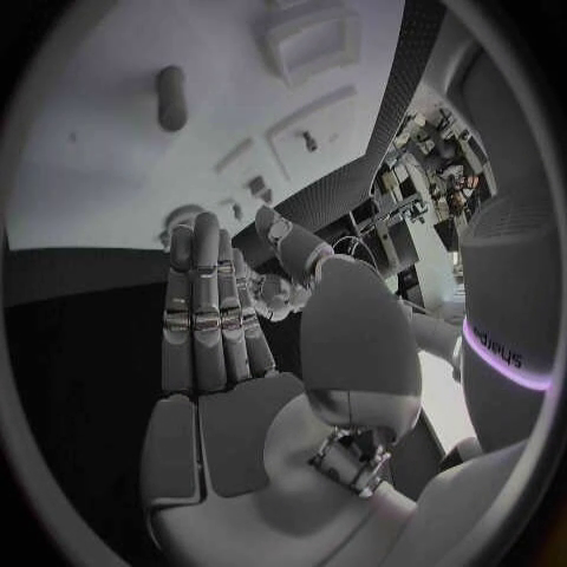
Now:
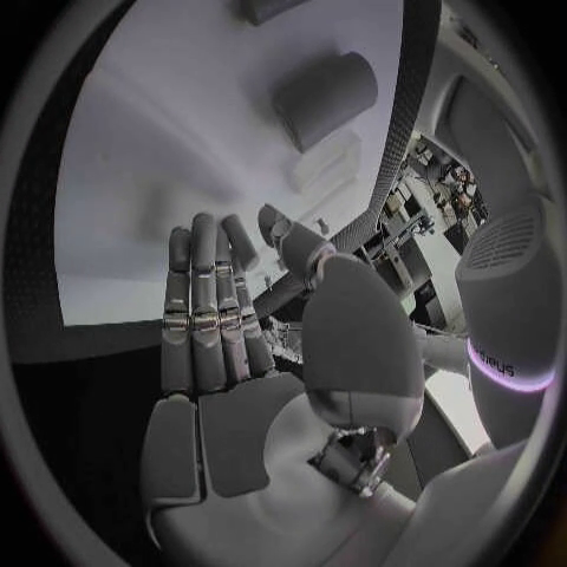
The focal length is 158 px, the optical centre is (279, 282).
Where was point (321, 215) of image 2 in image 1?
[308, 133]
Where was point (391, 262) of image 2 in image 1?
[380, 239]
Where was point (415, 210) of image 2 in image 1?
[410, 192]
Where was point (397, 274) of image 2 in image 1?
[384, 251]
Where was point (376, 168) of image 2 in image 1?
[378, 96]
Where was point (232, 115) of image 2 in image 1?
out of view
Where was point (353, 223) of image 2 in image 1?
[346, 171]
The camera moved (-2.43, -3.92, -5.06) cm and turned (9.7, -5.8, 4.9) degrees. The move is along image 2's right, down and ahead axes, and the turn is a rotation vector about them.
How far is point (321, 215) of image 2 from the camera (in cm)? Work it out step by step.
In image 1: (308, 133)
Lens distortion: too large to triangulate
Depth by eye ≈ 23.1 cm
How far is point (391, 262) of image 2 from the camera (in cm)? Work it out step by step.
In image 1: (380, 239)
Lens distortion: too large to triangulate
Depth by eye ≈ 112.6 cm
